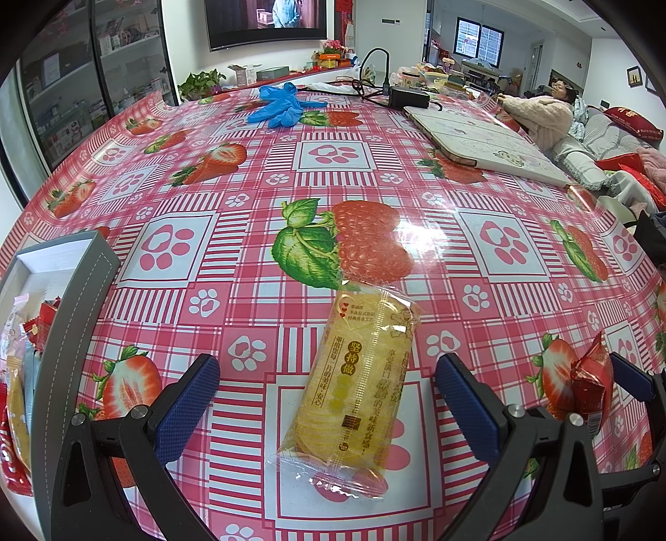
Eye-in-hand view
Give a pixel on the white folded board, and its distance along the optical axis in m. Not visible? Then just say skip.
<487, 144>, 0.255 m

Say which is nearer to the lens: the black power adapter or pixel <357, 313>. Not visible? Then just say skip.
pixel <357, 313>

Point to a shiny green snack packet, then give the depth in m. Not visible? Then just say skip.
skip

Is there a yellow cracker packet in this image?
Yes

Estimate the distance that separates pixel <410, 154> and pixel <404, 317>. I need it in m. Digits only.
0.200

